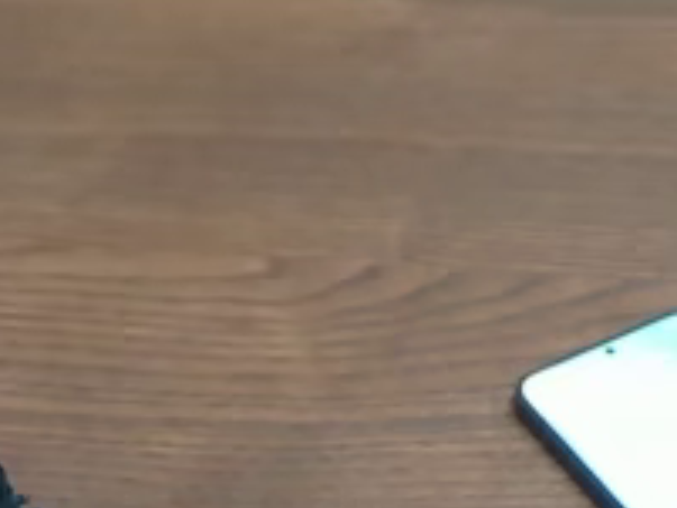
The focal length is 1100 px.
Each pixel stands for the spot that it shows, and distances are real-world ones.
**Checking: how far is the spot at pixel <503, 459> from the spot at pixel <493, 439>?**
about 8 mm

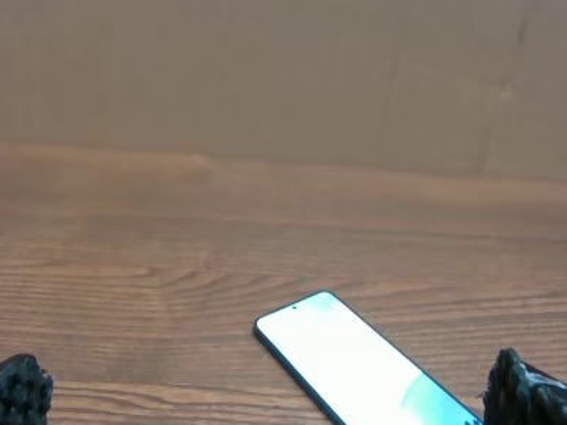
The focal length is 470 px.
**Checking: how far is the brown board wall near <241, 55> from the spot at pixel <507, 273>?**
about 381 mm

